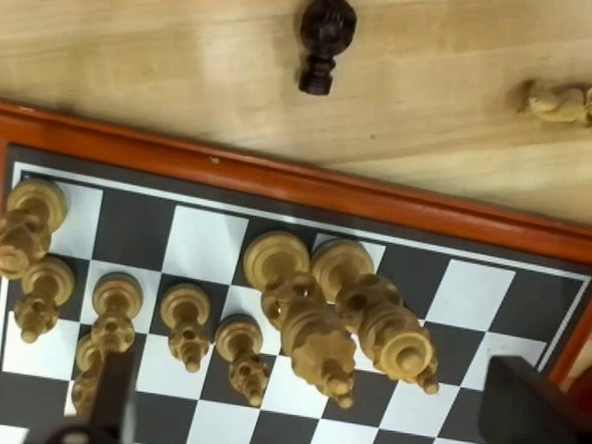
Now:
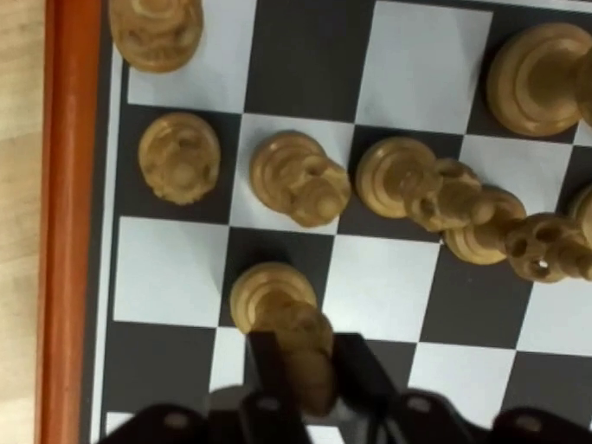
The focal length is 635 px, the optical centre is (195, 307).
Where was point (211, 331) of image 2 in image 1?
[66, 382]
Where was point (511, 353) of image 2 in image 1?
[257, 411]
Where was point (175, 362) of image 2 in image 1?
[41, 397]
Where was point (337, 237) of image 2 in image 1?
[148, 335]
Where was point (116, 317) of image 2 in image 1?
[4, 369]
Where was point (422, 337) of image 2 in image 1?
[201, 397]
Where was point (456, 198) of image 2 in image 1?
[188, 351]
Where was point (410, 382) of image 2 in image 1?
[194, 422]
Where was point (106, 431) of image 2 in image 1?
out of view
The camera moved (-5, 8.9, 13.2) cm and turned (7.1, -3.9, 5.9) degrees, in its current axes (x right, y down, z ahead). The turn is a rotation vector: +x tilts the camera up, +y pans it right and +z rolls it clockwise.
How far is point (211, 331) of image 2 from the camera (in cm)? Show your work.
In image 1: (66, 382)
Lens distortion: small
Without the rotation = (66, 382) rotated by (-7.1, 3.9, -5.9) degrees = (120, 473)
Disparity in y = 473 − 331 = 142 px
Pixels from centre = 473 − 307 = 166 px
Depth = (focal length × move down − pixels from centre × move ahead) / disparity = (635 × 8.9 − 166 × 13.2) / 142 = (5651.5 − 2191.2) / 142 = 3460.3 / 142 = 24.4 cm
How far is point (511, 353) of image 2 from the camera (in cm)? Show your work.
In image 1: (257, 411)
Lens distortion: small
Without the rotation = (257, 411) rotated by (-7.1, 3.9, -5.9) degrees = (318, 486)
Disparity in x = 318 − 511 = -193 px
Pixels from centre = 318 − 195 = 123 px
Depth = (focal length × move right − pixels from centre × move ahead) / disparity = (635 × (-5) − 123 × 13.2) / (-193) = (-3175 − 1623.6) / (-193) = -4798.6 / (-193) = 24.9 cm
